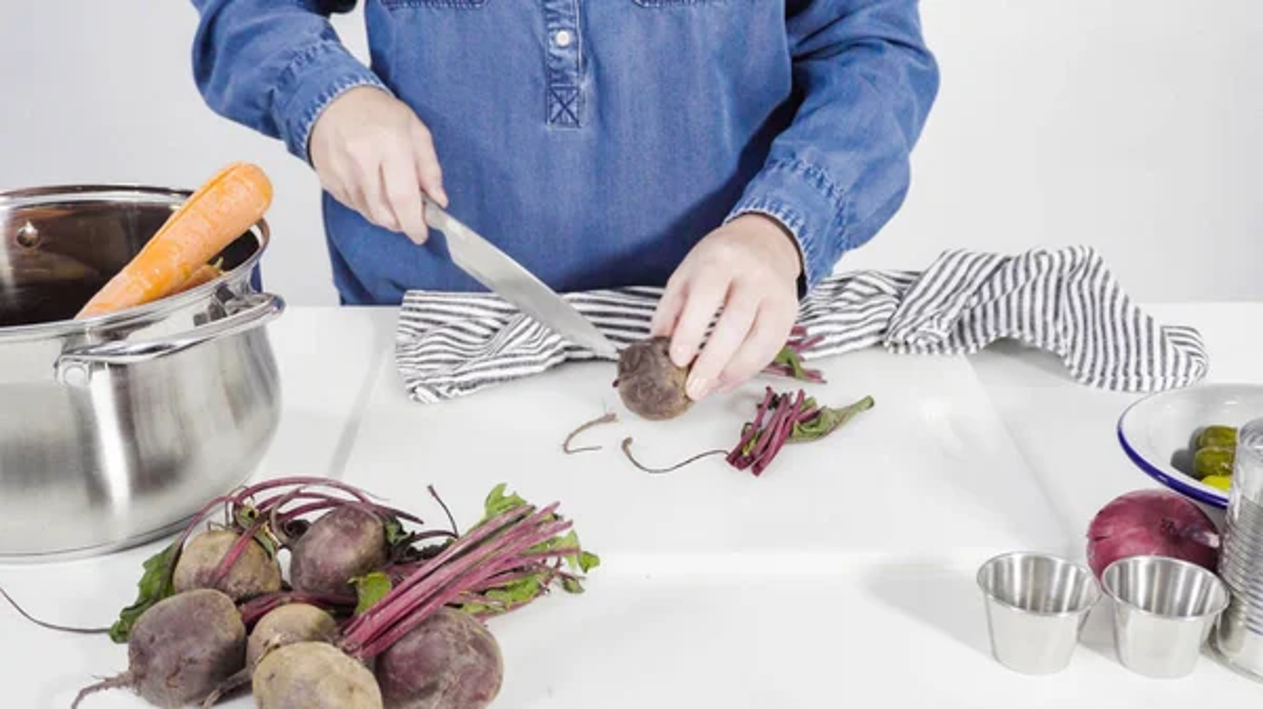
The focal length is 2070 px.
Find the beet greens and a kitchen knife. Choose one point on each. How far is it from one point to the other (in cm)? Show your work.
Beet greens: at (788, 426), depth ≈ 134.8 cm
Kitchen knife: at (514, 282), depth ≈ 142.4 cm
Gap across the image ≈ 20.6 cm
Depth gap = 142.4 - 134.8 = 7.6 cm
Distance = √(gap across the image² + depth gap²) = √(20.6² + 7.6²) = 22.0 cm
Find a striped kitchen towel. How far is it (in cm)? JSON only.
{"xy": [845, 322], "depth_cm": 150.3}
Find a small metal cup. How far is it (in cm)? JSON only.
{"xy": [1036, 609], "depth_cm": 113.7}
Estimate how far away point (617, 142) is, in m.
1.57
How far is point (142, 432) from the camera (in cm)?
116.1
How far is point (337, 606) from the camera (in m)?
1.12
